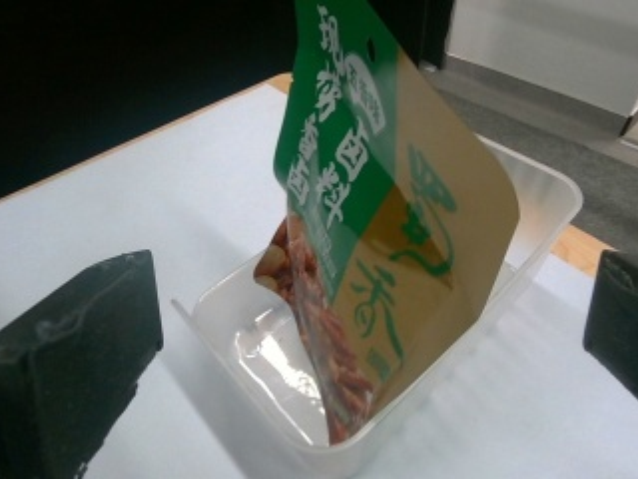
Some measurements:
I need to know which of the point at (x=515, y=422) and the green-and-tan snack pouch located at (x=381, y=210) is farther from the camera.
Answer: the point at (x=515, y=422)
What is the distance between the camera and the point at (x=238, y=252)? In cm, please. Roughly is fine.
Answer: approx. 38 centimeters
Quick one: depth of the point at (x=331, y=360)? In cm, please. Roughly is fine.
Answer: approx. 22 centimeters
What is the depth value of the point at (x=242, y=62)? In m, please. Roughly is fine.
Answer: approx. 1.25 meters
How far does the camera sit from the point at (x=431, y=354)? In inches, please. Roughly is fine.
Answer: approx. 6 inches
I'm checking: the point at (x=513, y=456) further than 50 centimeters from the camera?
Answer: no
